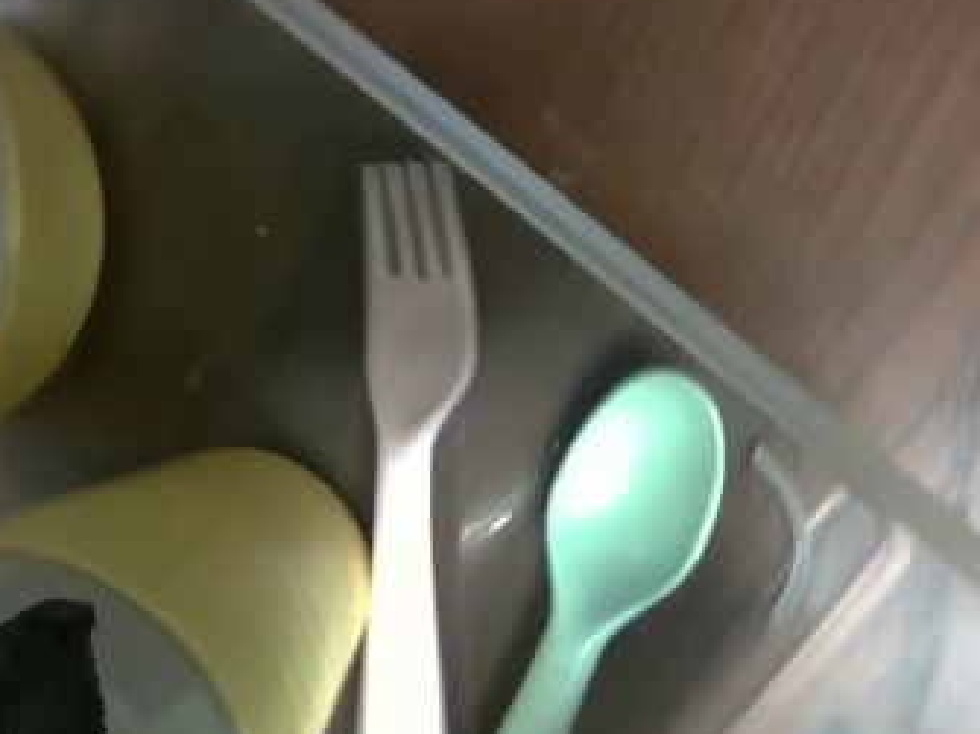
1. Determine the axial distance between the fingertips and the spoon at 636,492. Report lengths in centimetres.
That'd be 9.3 cm.
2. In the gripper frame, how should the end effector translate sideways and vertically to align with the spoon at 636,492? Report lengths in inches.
The gripper should go 0.8 in right and 1.9 in down.
